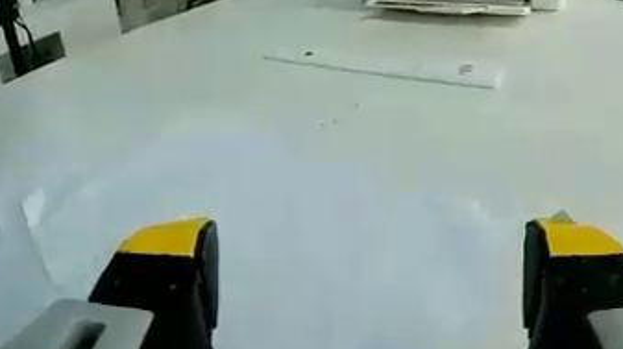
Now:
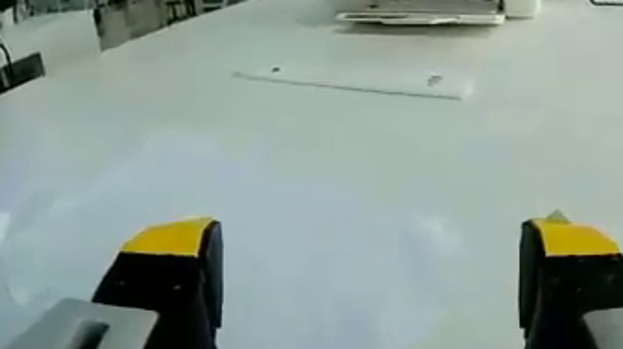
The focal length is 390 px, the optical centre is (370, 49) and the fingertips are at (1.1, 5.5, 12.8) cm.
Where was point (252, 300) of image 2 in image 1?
[265, 287]
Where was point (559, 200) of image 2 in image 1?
[568, 199]
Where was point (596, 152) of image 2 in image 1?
[615, 146]
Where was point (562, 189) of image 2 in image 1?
[576, 185]
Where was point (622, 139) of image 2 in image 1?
out of view
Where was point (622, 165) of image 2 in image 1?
out of view
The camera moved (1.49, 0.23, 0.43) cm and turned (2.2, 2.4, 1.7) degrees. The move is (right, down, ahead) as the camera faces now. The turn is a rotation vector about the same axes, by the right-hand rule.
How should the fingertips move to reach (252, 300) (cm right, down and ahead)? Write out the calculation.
Same point in image 1: (265, 287)
Lens distortion: too large to triangulate
Estimated depth ≈ 15.0 cm
Right of the camera ≈ -5.6 cm
Down from the camera ≈ 11.8 cm
Offset = (right, down, depth) - fingertips = (-5.6, 11.8, 15.0) - (1.1, 5.5, 12.8) = (-6.7, 6.3, 2.2) cm
Would closing now pinch that exact spot? no
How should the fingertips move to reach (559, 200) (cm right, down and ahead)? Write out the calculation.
Same point in image 1: (568, 199)
Lens distortion: too large to triangulate
Estimated depth ≈ 19.7 cm
Right of the camera ≈ 11.1 cm
Down from the camera ≈ 8.9 cm
Offset = (right, down, depth) - fingertips = (11.1, 8.9, 19.7) - (1.1, 5.5, 12.8) = (10.0, 3.4, 6.9) cm
Would closing now pinch that exact spot? no
